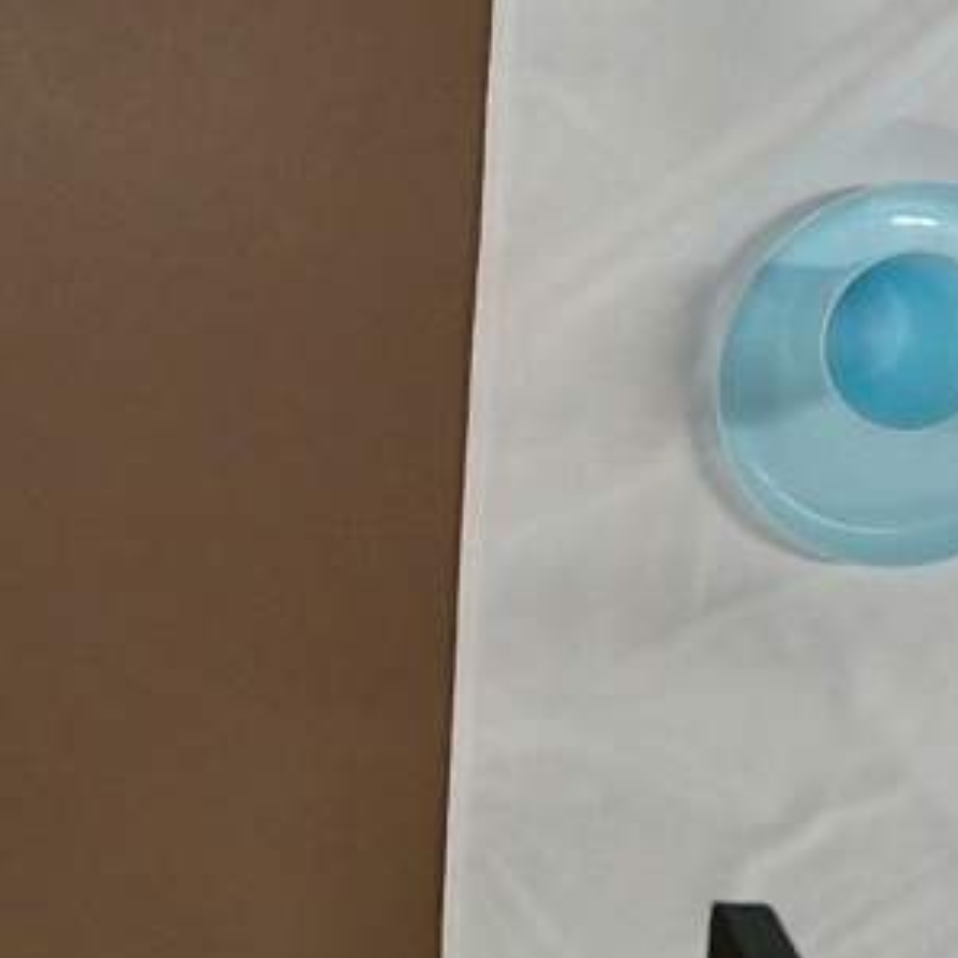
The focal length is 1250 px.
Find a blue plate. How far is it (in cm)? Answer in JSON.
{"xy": [795, 442], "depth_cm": 60.4}
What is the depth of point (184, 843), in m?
0.655
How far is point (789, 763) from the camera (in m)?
0.645
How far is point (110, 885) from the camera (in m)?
0.660
